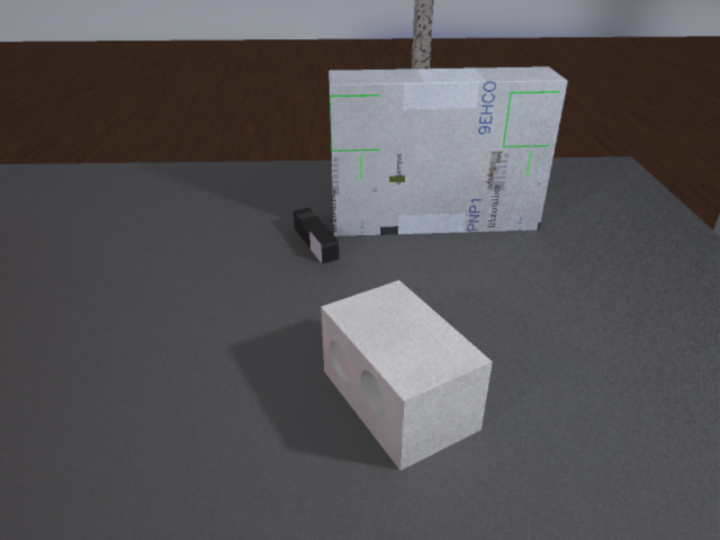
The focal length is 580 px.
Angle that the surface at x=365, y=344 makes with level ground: 1 degree
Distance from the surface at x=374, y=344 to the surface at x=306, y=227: 9.2in
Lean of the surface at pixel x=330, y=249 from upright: 1 degree
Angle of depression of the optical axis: 33 degrees
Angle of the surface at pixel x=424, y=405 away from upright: 0 degrees
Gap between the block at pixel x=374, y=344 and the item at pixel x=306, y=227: 5.3in
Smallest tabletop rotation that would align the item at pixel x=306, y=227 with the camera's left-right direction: 64 degrees
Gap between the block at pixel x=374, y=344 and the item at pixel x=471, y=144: 6.8in
